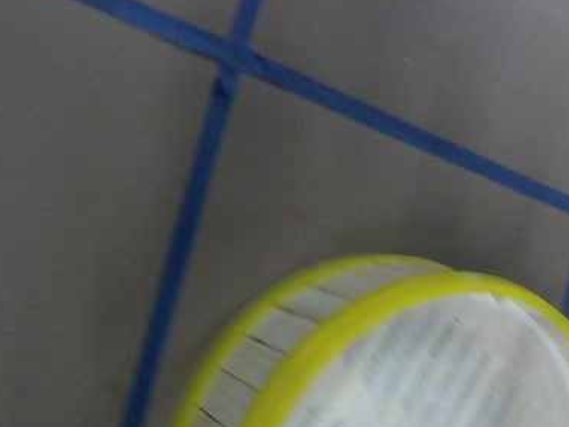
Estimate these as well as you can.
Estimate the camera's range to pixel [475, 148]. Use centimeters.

Pixel [475, 148] sits about 37.0 centimeters away.

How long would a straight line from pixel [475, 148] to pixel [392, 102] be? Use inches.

It's about 2.3 inches.

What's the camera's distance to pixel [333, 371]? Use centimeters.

It's roughly 29.3 centimeters from the lens.

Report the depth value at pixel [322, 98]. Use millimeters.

I'd say 326 millimeters.

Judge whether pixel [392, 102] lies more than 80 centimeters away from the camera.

no

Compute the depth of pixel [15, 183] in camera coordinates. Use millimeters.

The camera is 266 millimeters from pixel [15, 183].

